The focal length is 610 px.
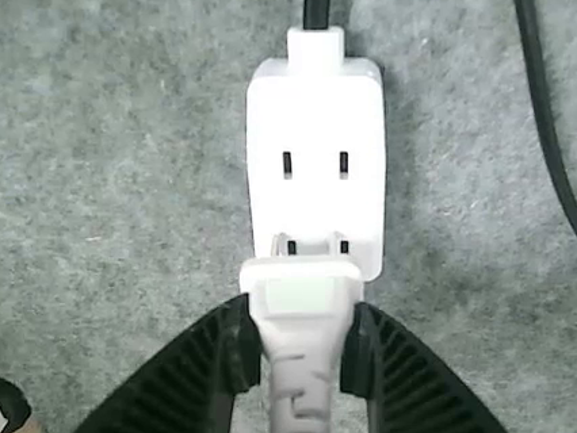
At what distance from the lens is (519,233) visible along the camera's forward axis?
0.150 metres

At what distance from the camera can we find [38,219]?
17.0 cm

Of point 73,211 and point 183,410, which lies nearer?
point 183,410

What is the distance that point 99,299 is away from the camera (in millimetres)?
181

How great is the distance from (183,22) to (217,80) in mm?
14

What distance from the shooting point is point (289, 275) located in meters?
0.122

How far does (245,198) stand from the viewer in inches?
6.18

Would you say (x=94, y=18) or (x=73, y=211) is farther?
(x=73, y=211)

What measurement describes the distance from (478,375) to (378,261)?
2.39 inches

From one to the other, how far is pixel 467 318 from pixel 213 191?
0.077 metres

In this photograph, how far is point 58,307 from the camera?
184 millimetres

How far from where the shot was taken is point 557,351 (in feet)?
0.540

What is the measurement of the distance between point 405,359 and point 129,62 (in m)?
0.091

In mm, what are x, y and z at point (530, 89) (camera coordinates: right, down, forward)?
(53, -28, 132)

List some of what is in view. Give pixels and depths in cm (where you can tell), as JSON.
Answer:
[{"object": "loose black cable", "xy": [554, 157]}, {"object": "white two-prong plug", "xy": [297, 305], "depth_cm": 12.0}, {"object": "grey felt", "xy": [69, 100], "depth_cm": 15.2}, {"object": "white outlet socket", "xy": [316, 156], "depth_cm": 12.9}]

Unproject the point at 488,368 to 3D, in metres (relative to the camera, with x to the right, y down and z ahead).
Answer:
(0.057, 0.044, 0.171)

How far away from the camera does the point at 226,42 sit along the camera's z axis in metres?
0.139

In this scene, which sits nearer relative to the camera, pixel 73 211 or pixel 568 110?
pixel 568 110
